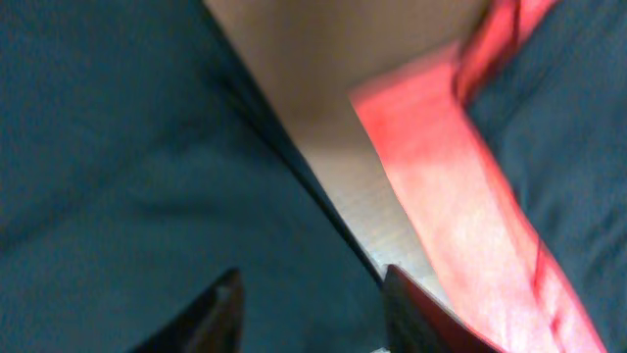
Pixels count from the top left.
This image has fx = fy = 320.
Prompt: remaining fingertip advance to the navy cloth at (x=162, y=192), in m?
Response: Estimated 0.077 m.

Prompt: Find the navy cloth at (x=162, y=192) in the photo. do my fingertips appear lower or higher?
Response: The fingertips are lower in the photo.

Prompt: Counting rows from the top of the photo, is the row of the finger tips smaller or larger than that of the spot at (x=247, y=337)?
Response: The row number is smaller for the finger tips.

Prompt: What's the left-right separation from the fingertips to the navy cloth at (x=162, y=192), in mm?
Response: Should be 79 mm left.

